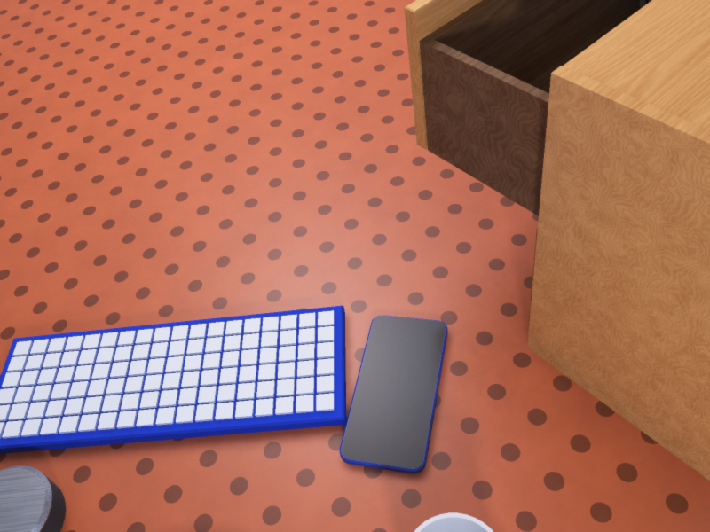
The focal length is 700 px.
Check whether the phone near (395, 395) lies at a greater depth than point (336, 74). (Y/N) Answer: N
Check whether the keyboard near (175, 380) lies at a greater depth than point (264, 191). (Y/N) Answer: N
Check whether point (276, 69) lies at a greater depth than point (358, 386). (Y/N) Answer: Y
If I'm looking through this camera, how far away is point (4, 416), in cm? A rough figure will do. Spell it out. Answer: sixty-eight centimetres
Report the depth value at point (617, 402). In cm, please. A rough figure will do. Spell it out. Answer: sixty centimetres
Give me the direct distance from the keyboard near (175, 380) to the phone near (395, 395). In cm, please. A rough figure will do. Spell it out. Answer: twenty-two centimetres
